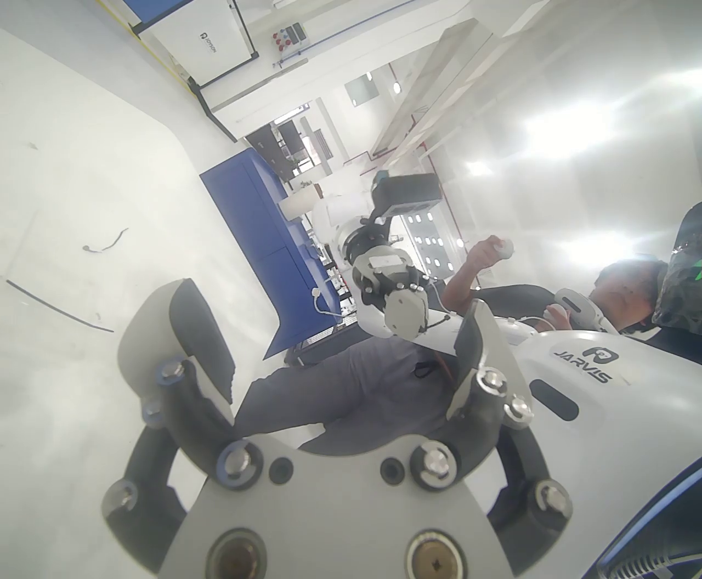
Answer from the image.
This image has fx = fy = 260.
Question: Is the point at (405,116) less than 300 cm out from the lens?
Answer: nope

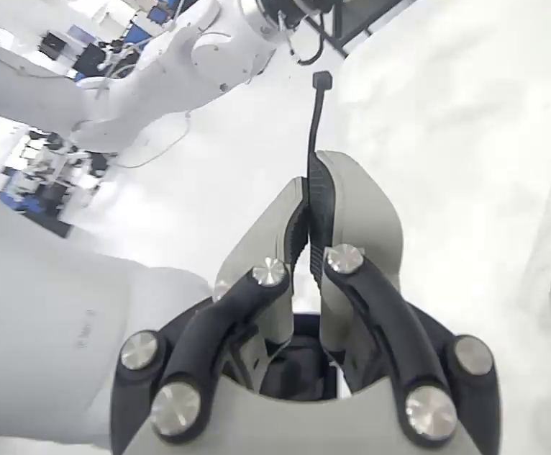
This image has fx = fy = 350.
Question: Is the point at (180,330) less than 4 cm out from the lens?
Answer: nope

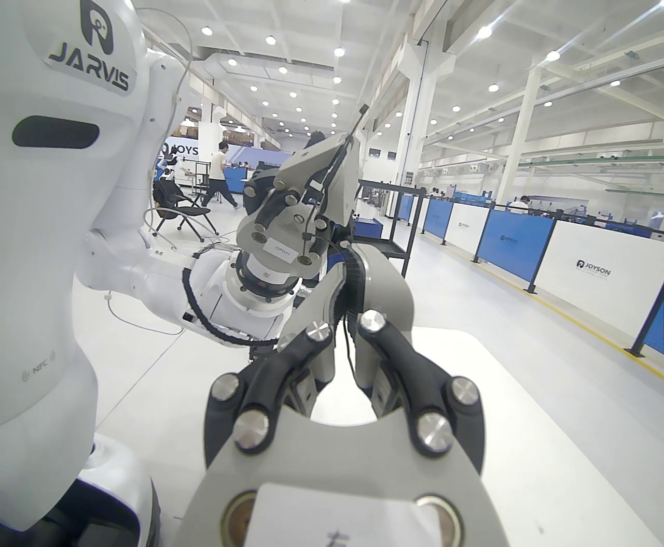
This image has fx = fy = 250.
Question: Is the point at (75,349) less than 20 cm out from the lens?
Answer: nope

